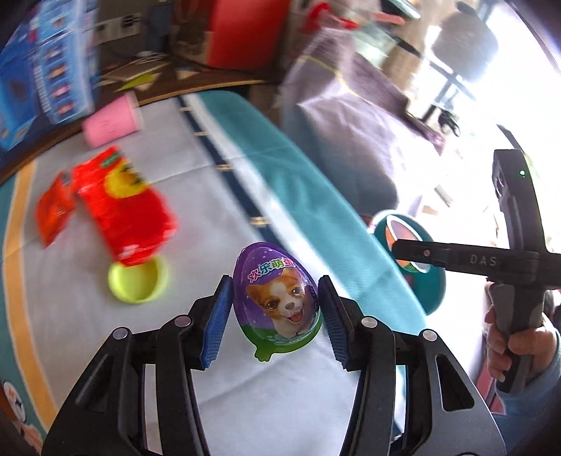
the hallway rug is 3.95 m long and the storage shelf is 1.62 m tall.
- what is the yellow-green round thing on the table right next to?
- a red wrapper
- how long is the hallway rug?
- 3.95 m
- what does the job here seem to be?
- picking up small items off a table
- Which is farther away in this picture, the yellow-green lid at [136, 284] or the spot at [284, 48]? Answer in JSON.
- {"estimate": "spot at [284, 48]"}
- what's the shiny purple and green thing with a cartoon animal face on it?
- it looks like a small egg-shaped package with a cartoon puppy or similar animal printed on it.
